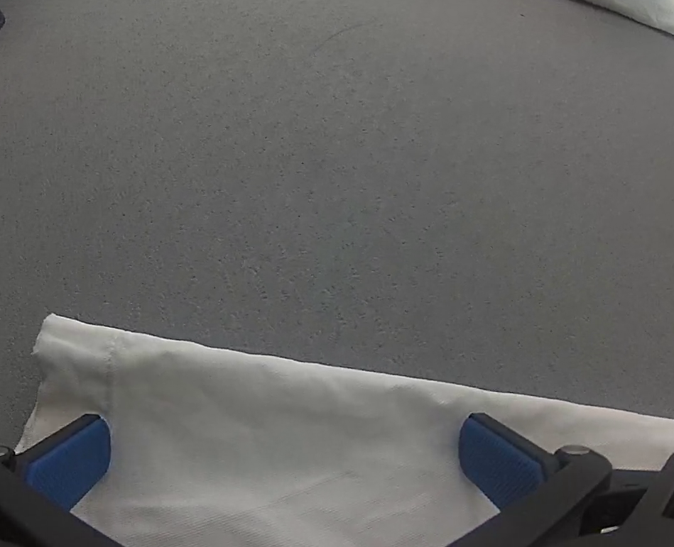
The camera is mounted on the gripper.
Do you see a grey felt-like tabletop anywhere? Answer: yep
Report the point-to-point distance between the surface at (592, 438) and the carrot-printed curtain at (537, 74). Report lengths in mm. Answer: I don't see a carrot-printed curtain.
